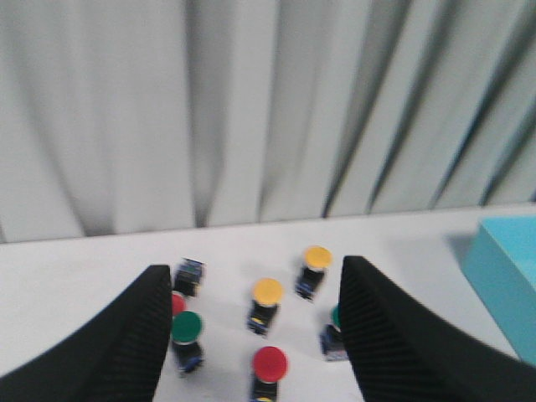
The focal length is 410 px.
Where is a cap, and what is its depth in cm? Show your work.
Position in the image: (270, 363)
Endpoints: (252, 364), (287, 364)
Apparent size = 287 - 252 = 35 px
Real size: about 3.7 cm
Distance = focal length * real size / apparent size = 410 * 3.7 / 35 = 43.3 cm
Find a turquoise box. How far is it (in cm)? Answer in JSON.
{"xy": [499, 264], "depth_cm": 56.6}
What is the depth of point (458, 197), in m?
0.77
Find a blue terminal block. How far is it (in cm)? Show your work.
Position in the image: (188, 275)
Endpoints: (183, 294), (193, 261)
Apparent size = sqrt((193 - 183)^2 + (294 - 261)^2) = 34 px
Real size: about 4.9 cm
Distance = focal length * real size / apparent size = 410 * 4.9 / 34 = 59.1 cm
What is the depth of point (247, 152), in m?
0.59
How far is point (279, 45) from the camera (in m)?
0.52
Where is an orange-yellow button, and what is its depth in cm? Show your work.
Position in the image: (319, 257)
Endpoints: (305, 257), (332, 257)
Apparent size = 332 - 305 = 27 px
Real size: about 3.6 cm
Distance = focal length * real size / apparent size = 410 * 3.6 / 27 = 54.7 cm
